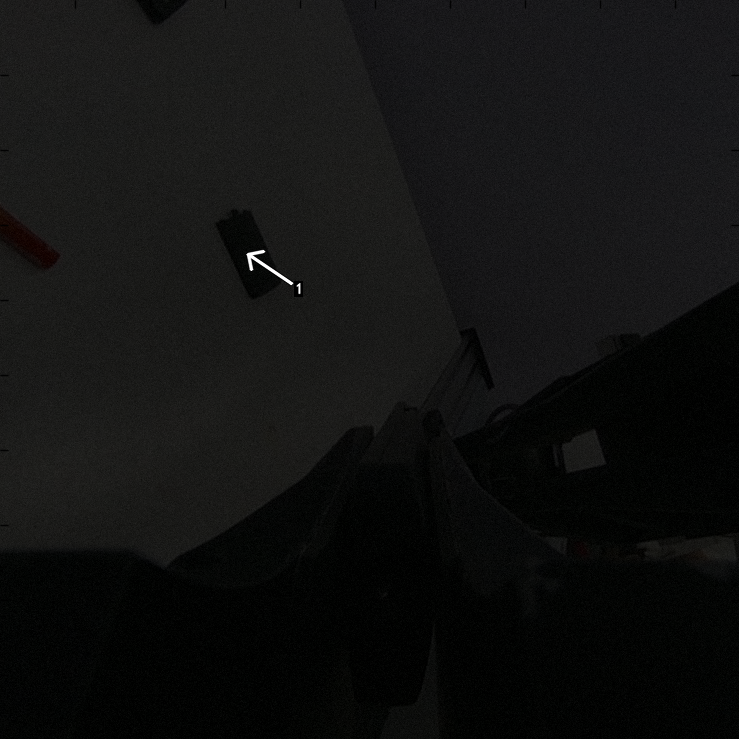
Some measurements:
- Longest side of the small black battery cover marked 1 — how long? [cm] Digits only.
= 5.9
